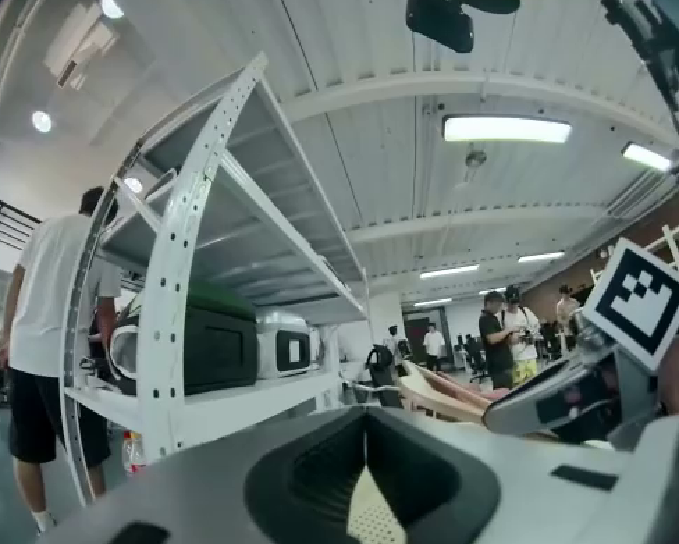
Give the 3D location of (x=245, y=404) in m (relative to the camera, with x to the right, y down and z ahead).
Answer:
(-0.149, 0.195, 0.272)

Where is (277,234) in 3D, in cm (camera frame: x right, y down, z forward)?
(-16.4, -10.1, 55.8)

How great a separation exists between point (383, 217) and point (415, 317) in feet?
10.694

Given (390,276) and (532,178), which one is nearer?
(532,178)

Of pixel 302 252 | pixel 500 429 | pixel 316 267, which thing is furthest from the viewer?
pixel 316 267

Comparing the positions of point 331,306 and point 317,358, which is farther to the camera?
point 317,358

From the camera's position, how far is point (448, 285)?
4.739 metres

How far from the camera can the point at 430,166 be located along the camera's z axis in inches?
81.59

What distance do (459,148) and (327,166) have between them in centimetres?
134.5

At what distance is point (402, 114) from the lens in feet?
5.133

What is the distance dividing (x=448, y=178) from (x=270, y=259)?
2.352 meters

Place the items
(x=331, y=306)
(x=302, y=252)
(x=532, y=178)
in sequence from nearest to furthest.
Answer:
(x=302, y=252) < (x=331, y=306) < (x=532, y=178)

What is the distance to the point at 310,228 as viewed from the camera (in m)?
1.292

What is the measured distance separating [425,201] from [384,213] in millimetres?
561

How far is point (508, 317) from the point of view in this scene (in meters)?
1.842

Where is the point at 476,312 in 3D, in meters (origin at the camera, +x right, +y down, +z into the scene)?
(3.483, 0.955, 4.599)

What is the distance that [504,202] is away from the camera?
2.503 metres

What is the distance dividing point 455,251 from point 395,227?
1765mm

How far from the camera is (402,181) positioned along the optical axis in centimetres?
229.4

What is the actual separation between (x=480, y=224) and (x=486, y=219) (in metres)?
0.123

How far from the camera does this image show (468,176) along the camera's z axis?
214.7cm

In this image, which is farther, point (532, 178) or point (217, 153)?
point (532, 178)

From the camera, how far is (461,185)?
2.224 metres
